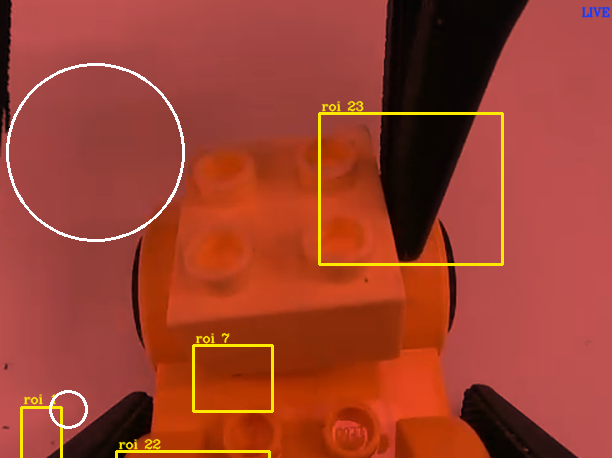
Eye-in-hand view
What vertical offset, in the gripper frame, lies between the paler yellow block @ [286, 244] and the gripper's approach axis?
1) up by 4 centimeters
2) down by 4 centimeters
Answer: 1
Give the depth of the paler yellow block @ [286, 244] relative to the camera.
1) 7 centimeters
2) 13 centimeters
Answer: 1
